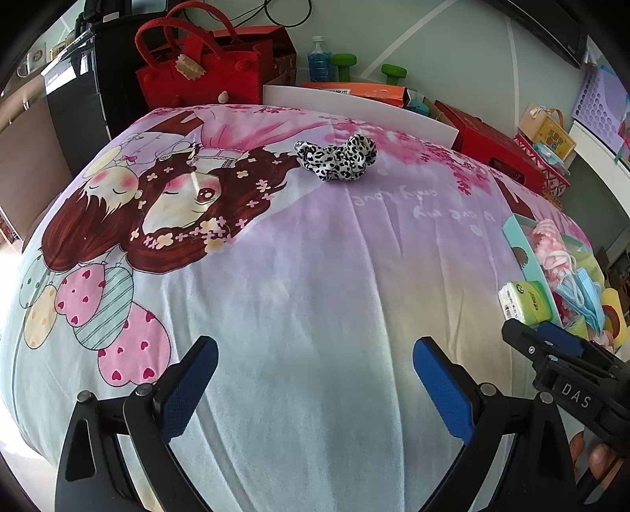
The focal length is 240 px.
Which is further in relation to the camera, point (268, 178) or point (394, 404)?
point (268, 178)

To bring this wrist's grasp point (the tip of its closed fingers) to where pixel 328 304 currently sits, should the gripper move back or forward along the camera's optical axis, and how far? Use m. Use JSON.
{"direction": "forward", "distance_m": 0.029}

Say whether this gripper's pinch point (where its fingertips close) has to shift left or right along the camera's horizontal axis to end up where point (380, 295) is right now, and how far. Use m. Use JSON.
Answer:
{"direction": "right", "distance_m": 0.048}

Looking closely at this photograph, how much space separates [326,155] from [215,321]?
17.2 centimetres

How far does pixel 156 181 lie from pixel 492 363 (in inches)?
14.33

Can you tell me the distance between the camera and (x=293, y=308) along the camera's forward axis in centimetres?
15.5

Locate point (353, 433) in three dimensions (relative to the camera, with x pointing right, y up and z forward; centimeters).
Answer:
(2.3, -9.3, 11.4)

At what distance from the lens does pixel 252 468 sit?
97 mm

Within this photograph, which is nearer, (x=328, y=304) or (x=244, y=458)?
(x=244, y=458)

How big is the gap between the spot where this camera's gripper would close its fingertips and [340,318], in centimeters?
3.0

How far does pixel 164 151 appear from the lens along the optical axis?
0.775 feet

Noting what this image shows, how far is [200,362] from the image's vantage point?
89 millimetres

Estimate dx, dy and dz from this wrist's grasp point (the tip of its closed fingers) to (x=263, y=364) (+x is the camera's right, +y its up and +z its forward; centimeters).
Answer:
(-2.9, -2.0, 0.2)

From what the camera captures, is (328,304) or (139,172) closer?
(328,304)

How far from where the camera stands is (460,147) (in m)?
0.433

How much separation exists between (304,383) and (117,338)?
0.440 ft

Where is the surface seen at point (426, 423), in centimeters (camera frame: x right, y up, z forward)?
(7.1, -9.6, 11.9)

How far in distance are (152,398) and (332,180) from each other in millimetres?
237

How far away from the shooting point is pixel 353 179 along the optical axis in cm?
24.5

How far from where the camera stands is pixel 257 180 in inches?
8.93

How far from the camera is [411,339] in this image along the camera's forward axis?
0.498ft

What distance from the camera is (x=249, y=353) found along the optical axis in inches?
5.33

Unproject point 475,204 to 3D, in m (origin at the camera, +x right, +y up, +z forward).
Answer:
(0.222, 0.092, 0.270)

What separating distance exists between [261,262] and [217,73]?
429mm

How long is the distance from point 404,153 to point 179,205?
310 millimetres

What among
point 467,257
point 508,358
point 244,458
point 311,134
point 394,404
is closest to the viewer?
point 244,458

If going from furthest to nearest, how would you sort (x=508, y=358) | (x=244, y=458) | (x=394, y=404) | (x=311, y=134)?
(x=311, y=134), (x=508, y=358), (x=394, y=404), (x=244, y=458)
